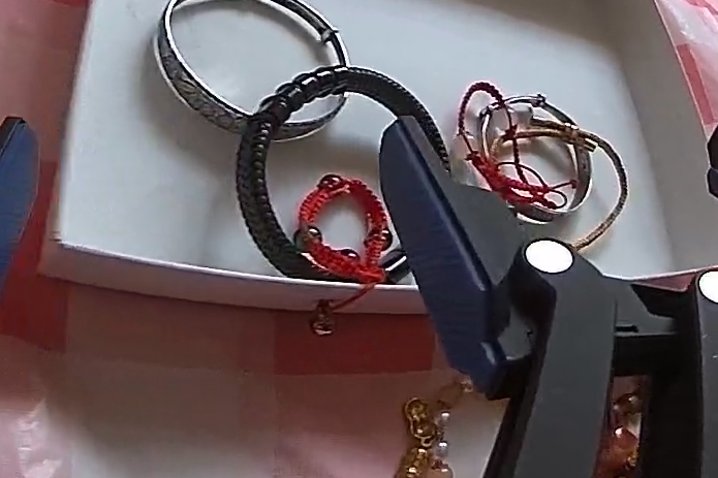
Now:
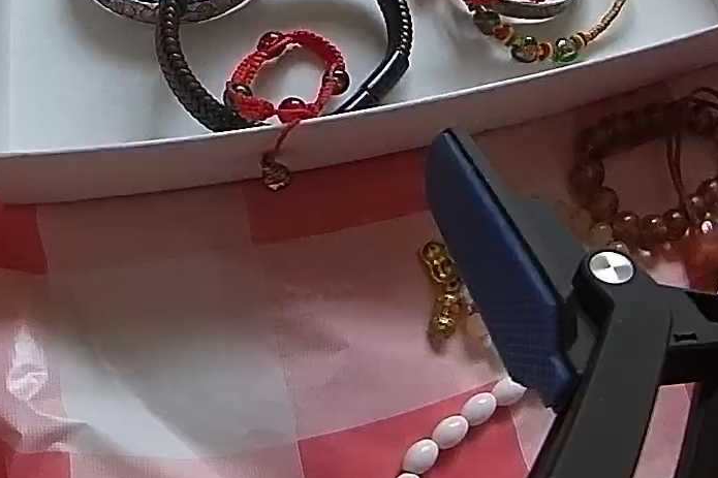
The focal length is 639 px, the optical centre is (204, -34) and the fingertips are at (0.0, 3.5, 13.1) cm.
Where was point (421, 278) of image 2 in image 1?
[401, 430]
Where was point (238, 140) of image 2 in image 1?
[306, 288]
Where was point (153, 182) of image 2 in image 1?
[194, 292]
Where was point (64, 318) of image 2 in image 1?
[74, 402]
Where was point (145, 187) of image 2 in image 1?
[182, 294]
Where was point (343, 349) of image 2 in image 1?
out of view
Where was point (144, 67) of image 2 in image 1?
[205, 171]
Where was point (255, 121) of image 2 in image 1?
[325, 271]
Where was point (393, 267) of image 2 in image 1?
[381, 416]
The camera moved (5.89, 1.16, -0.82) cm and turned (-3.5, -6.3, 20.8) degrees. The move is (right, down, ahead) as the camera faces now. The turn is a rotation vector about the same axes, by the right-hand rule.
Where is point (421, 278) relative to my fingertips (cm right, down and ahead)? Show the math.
Same point in image 1: (401, 430)
Lens distortion: too large to triangulate
Estimated depth: about 15.2 cm
Right of the camera: about 5.9 cm
Down from the camera: about 8.5 cm
Offset = (right, down, depth) - fingertips = (5.9, 8.5, 15.2) - (0.0, 3.5, 13.1) = (5.9, 5.0, 2.1) cm
Is that point where the fingertips would close? no
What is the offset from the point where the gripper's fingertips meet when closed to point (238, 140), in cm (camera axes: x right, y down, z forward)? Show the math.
Same point in image 1: (306, 288)
Lens distortion: too large to triangulate
Estimated depth: about 14.7 cm
Right of the camera = (x - centre x) * depth / focal length = (238 - 204) * 14.7 / 639 = 0.8 cm
Down from the camera = (y - centre y) * depth / focal length = (140 - (-34)) * 14.7 / 639 = 4.0 cm
Offset = (right, down, depth) - fingertips = (0.8, 4.0, 14.7) - (0.0, 3.5, 13.1) = (0.8, 0.5, 1.6) cm
Is that point where the fingertips would close? maybe
